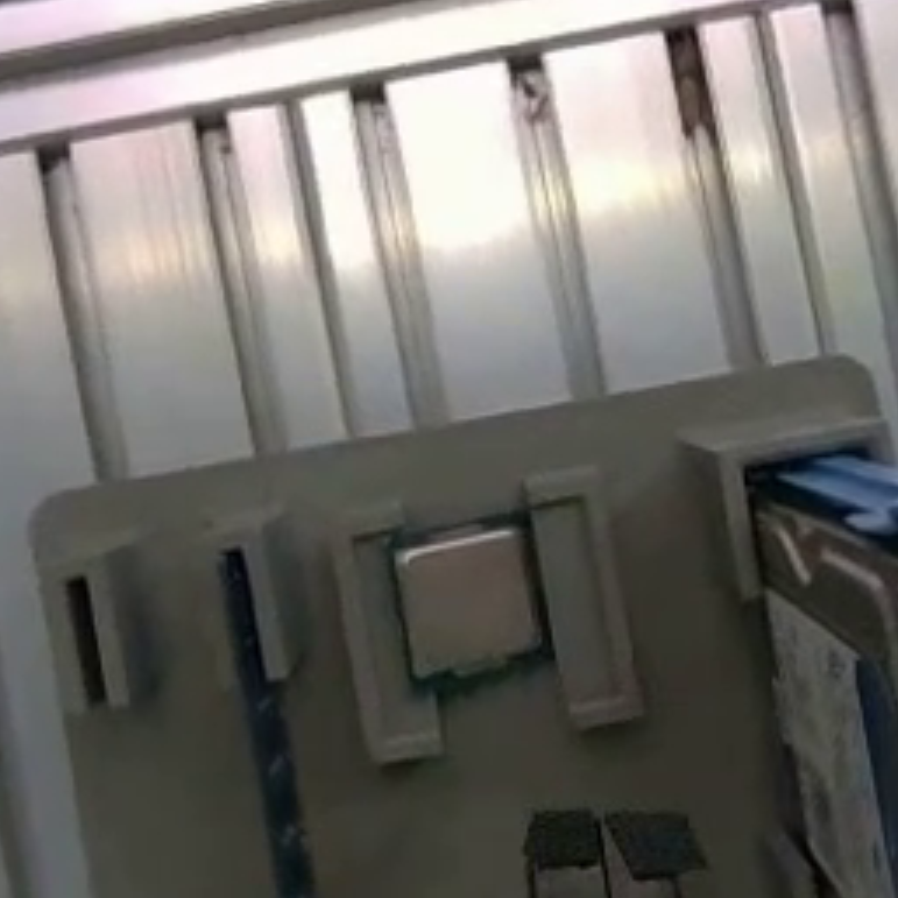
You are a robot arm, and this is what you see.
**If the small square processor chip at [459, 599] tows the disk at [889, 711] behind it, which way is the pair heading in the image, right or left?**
Left

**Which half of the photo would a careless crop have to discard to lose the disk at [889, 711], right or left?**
Right

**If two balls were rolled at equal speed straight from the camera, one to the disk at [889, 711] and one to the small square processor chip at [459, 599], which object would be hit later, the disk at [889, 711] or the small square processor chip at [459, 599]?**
The small square processor chip

